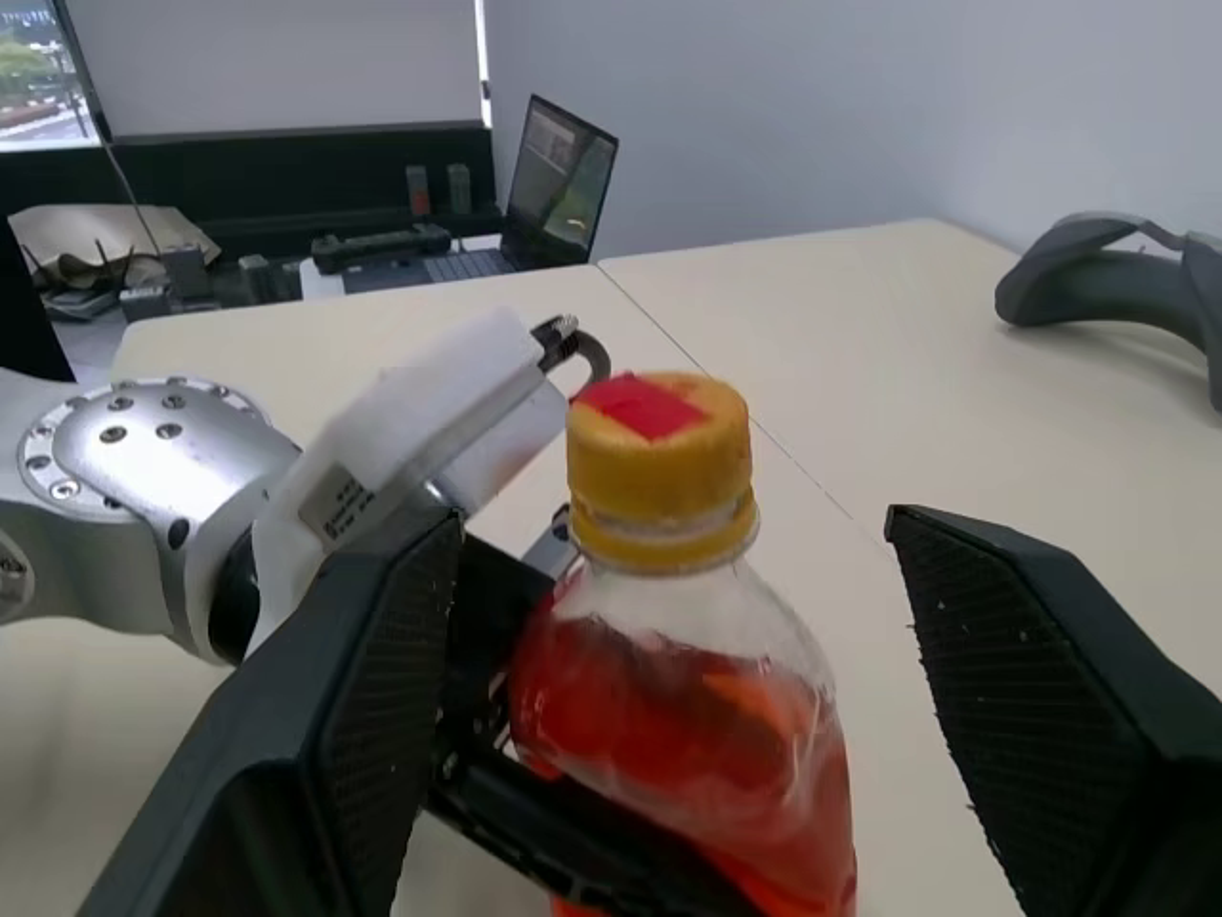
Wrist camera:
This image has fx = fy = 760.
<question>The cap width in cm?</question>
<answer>2.6 cm</answer>
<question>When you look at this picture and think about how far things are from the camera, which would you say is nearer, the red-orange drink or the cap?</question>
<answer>the cap</answer>
